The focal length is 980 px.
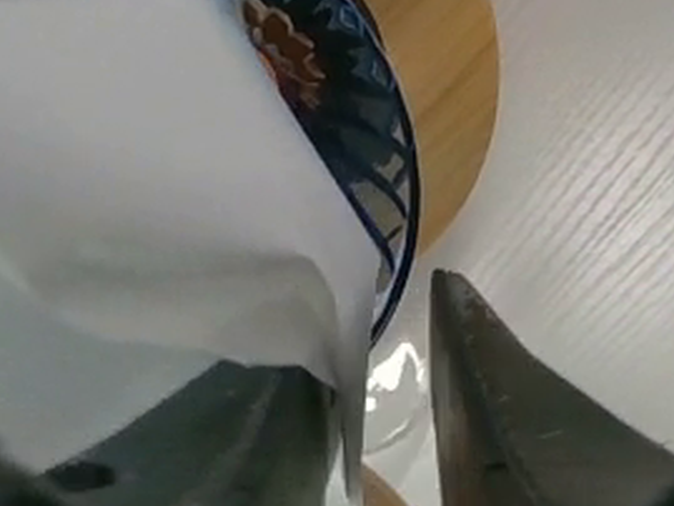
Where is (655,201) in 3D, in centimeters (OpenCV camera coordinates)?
(12.0, -2.0, 36.4)

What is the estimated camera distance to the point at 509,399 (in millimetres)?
92

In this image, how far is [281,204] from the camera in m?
0.12

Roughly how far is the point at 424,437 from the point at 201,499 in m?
0.36

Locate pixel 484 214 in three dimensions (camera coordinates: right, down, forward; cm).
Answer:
(5.7, -1.5, 37.7)

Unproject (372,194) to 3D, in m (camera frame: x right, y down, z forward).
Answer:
(0.005, -0.009, 0.149)

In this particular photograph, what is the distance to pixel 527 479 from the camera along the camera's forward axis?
0.231 feet

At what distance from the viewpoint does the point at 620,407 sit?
15.67 inches

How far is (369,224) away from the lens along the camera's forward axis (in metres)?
0.15

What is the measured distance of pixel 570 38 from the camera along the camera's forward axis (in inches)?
13.65

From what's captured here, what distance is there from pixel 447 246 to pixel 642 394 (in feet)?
0.33

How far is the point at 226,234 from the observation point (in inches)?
4.64

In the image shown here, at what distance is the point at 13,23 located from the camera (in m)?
0.10

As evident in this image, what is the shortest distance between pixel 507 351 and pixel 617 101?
0.882 feet

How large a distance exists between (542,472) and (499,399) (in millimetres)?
19

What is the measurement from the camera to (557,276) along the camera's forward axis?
38.1 cm
